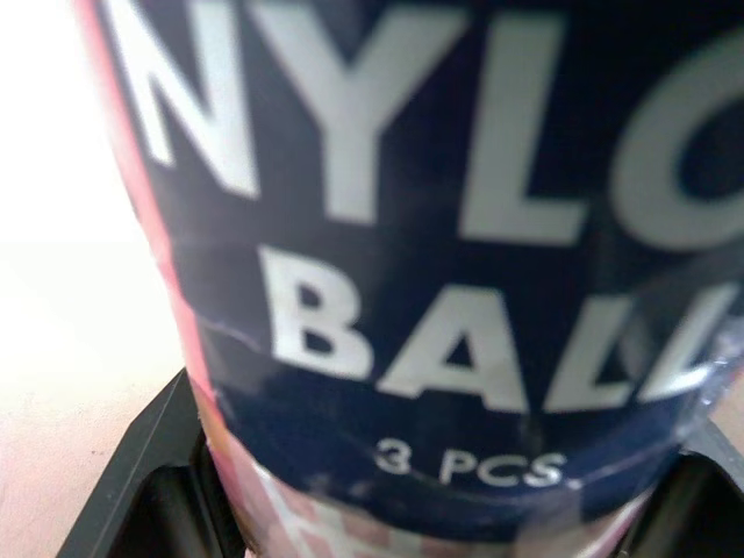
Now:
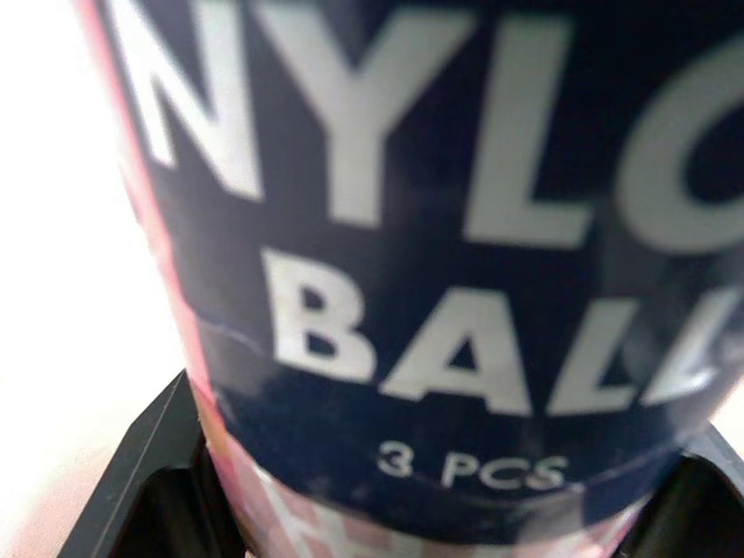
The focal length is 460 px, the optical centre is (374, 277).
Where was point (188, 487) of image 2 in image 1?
on the gripper
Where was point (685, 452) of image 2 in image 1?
on the gripper
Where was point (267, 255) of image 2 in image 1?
moved
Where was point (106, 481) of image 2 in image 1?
on the gripper
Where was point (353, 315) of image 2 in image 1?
moved
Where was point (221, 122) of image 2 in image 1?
moved
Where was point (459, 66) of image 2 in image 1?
on the gripper
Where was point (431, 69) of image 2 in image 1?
moved
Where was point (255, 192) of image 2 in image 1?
moved
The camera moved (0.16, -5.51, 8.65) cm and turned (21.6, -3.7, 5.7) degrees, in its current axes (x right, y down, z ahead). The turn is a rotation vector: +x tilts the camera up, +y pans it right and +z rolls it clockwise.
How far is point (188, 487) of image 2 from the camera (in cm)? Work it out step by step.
Same point in image 1: it moves with the camera, so can't triangulate
Estimated depth ≈ 6.1 cm
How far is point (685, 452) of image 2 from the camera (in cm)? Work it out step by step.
Same point in image 1: it moves with the camera, so can't triangulate
Estimated depth ≈ 6.0 cm
